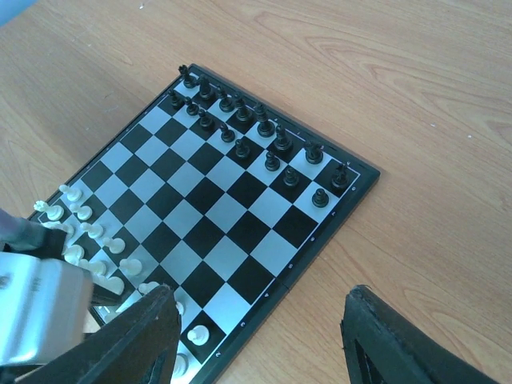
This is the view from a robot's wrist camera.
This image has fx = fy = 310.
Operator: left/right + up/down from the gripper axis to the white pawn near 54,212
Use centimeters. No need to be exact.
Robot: left 23 centimeters; down 10 centimeters
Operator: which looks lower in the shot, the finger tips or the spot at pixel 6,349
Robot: the spot at pixel 6,349
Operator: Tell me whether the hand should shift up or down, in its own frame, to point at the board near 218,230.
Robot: down
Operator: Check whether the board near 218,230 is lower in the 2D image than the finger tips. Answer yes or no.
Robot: no
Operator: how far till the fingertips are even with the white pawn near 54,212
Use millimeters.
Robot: 229 millimeters
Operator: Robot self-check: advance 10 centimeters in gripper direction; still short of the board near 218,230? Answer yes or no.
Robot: yes
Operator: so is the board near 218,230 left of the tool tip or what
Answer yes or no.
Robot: yes
